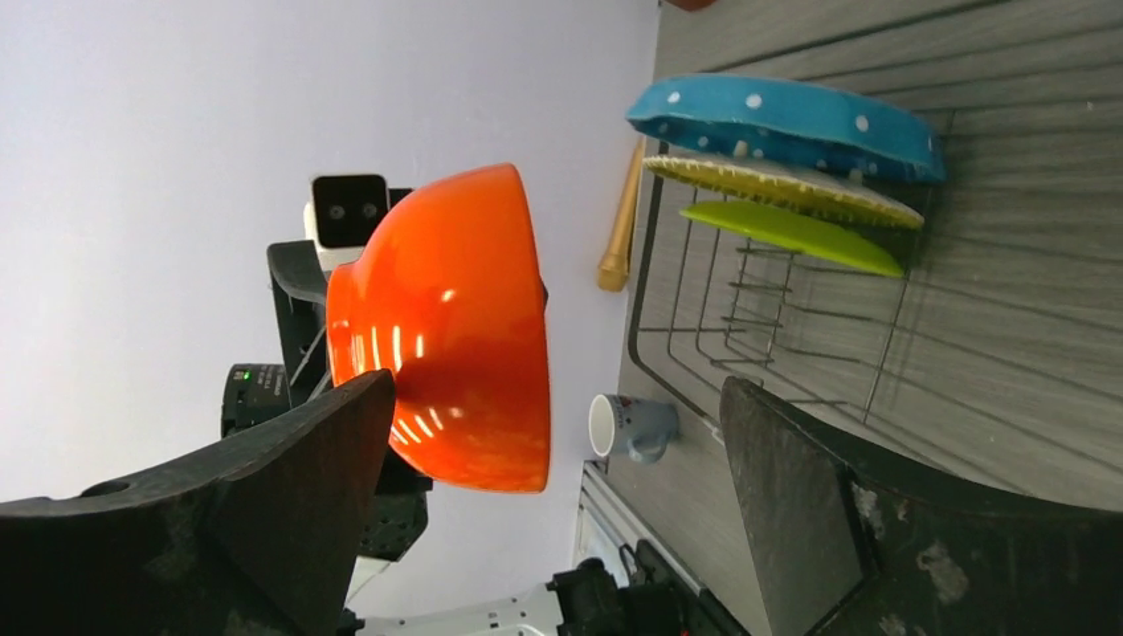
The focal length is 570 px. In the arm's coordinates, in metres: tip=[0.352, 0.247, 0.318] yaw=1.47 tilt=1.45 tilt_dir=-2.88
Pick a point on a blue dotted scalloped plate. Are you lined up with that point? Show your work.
Blue dotted scalloped plate: at (793, 127)
Where the gripper would land if lowered straight down: right of the image
Error right in the image: about -0.047 m
Error up in the image: about 0.145 m
Image right, in the arm's axes = (cos(yaw), sin(yaw)) = (cos(1.47), sin(1.47)) = (0.101, 0.995)
Image up, in the arm's axes = (-sin(yaw), cos(yaw)) = (-0.995, 0.101)
Move = error right * image right + error up * image up = -0.047 * (0.101, 0.995) + 0.145 * (-0.995, 0.101) = (-0.149, -0.032) m
Goal = tip + move = (0.352, 0.247) + (-0.149, -0.032) = (0.203, 0.215) m
Distance to move = sqrt((-0.149)^2 + (-0.032)^2) = 0.152 m
Lined up (within 0.02 m)? 0.152 >= 0.02, so no
